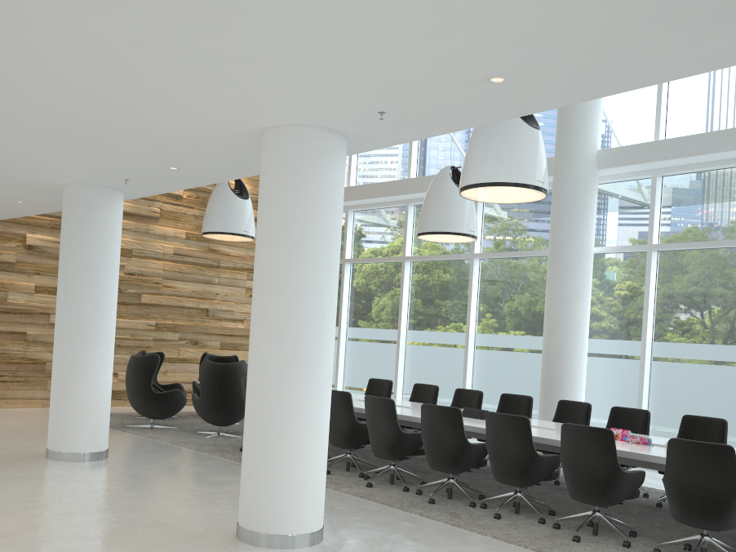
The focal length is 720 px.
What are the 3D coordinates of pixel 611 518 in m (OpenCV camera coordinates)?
(2.08, 2.07, 6.07)

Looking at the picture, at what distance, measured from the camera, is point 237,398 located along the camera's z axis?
405 inches

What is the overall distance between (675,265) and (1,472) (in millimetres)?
9027

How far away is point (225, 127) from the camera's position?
559cm

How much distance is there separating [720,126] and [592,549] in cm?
701

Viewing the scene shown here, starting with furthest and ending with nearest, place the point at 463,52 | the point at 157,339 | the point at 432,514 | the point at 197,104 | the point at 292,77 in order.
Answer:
1. the point at 157,339
2. the point at 432,514
3. the point at 197,104
4. the point at 292,77
5. the point at 463,52

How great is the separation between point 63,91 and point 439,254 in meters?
9.32

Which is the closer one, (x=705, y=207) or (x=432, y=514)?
(x=432, y=514)

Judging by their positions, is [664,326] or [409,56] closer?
[409,56]

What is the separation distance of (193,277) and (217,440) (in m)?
5.38

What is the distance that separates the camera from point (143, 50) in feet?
13.6

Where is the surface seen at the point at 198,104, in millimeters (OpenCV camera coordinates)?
(-1161, -1170, 5054)

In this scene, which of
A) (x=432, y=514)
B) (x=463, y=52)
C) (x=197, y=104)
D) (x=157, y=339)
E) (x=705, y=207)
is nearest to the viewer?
(x=463, y=52)

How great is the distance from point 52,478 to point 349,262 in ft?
28.7

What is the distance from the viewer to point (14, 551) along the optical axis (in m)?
4.65

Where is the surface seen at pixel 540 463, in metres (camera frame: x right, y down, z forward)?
(1.55, 1.68, 6.43)

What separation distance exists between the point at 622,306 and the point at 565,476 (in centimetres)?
546

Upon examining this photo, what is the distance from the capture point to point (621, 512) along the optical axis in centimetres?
705

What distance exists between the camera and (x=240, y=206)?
11677 millimetres

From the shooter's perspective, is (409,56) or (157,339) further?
(157,339)

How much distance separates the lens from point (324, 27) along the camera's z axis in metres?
3.72

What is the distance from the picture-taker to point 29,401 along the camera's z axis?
40.6 ft

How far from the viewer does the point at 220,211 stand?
11582mm
